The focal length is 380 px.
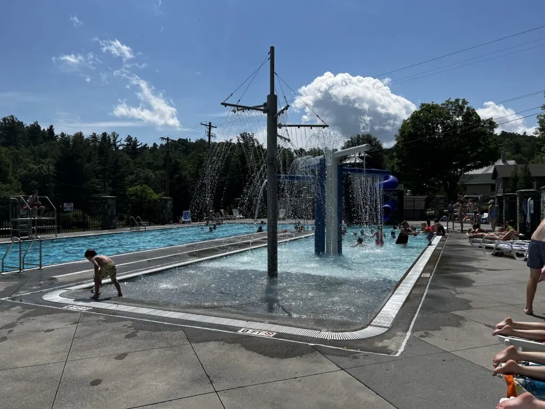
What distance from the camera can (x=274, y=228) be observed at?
9258 mm

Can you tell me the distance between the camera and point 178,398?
3.52 meters

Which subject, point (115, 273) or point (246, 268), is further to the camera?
point (246, 268)

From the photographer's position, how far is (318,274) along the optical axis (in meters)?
10.2

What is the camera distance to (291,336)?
16.9 ft

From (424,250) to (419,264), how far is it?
4.34 m

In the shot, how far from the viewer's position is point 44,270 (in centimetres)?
1105

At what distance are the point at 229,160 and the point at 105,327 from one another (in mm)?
44671

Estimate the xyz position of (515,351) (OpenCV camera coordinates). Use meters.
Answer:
(1.88, 1.14, 2.94)

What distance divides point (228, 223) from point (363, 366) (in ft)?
100

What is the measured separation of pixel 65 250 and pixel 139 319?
538 inches

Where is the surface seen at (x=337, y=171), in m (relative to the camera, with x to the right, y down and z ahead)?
(2.32, -1.19, 13.55)

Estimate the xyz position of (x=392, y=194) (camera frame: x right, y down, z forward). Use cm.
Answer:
(995, -82, 3153)

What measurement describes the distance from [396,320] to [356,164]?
74.3 feet

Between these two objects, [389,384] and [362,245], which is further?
[362,245]

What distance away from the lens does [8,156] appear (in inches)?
2660

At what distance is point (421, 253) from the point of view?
13.9 meters

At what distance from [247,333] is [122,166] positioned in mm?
71351

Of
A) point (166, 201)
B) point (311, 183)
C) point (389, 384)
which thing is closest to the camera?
point (389, 384)

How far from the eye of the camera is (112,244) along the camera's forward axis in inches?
805

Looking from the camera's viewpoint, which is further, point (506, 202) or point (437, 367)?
point (506, 202)

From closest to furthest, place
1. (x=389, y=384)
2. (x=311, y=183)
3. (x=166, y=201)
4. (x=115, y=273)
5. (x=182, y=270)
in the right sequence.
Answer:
(x=389, y=384)
(x=115, y=273)
(x=182, y=270)
(x=311, y=183)
(x=166, y=201)

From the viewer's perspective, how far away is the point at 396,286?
823cm
